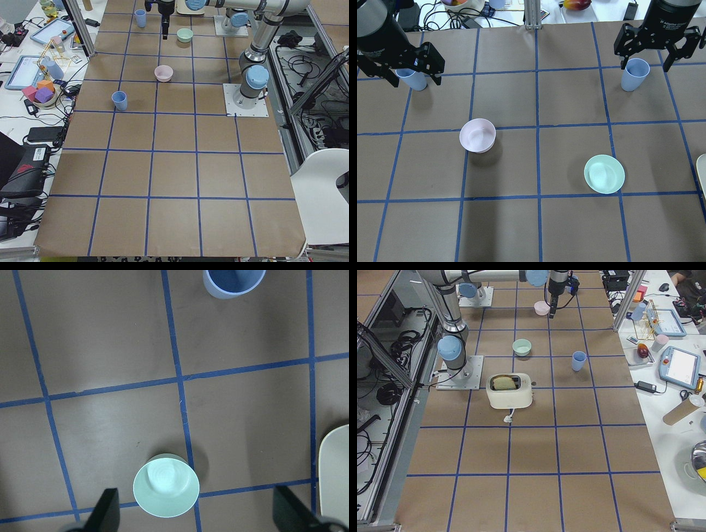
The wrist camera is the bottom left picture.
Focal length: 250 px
Input: By how much, and which way, is the mint-green bowl near (166, 485) off to the side of the gripper?
A. 1.2 inches to the left
B. 1.2 inches to the right
Output: A.
Input: How far ahead of your fingertips is the mint-green bowl near (166, 485), counting only the way the gripper faces?
A. 22.7 inches
B. 12.8 inches
Output: B.
